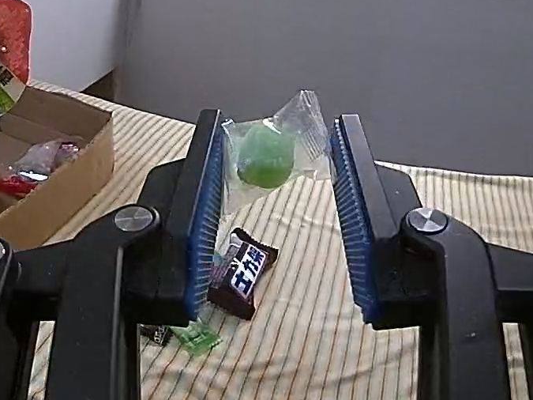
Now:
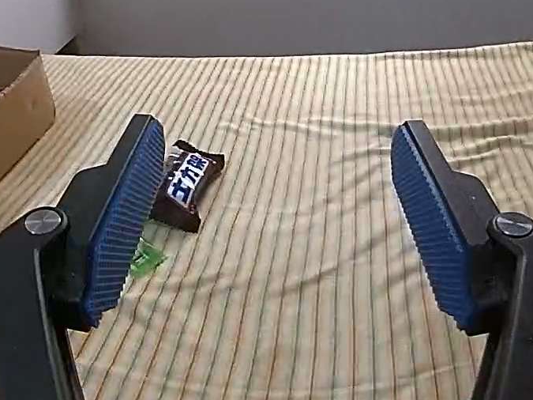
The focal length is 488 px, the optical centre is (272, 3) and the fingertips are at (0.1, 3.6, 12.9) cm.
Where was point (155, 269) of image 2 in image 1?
[211, 350]
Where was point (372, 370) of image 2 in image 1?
out of view
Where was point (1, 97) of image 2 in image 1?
[74, 157]
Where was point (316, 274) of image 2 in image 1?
[353, 373]
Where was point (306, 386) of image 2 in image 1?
out of view
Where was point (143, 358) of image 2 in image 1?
out of view
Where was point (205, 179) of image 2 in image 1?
[261, 272]
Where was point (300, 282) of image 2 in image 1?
[339, 378]
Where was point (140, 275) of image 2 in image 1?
[197, 353]
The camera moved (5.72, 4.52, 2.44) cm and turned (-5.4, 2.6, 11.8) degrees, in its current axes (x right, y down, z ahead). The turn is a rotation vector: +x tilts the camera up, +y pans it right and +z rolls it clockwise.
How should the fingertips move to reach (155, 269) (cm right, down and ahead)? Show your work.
Same point in image 1: (211, 350)
Lens distortion: too large to triangulate
Estimated depth ≈ 23.4 cm
Right of the camera ≈ -6.4 cm
Down from the camera ≈ 14.6 cm
From the fingertips = (right, down, depth) − fingertips = (-6.4, 14.6, 23.4) − (0.1, 3.6, 12.9) = (-6.5, 11.0, 10.5) cm
Would closing now pinch that exact spot? no
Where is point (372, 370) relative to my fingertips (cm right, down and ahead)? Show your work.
Same point in image 1: out of view, so can't triangulate
Estimated depth ≈ 16.7 cm
Right of the camera ≈ 4.4 cm
Down from the camera ≈ 16.2 cm
From the fingertips = (right, down, depth) − fingertips = (4.4, 16.2, 16.7) − (0.1, 3.6, 12.9) = (4.3, 12.6, 3.8) cm
Would closing now pinch that exact spot? no
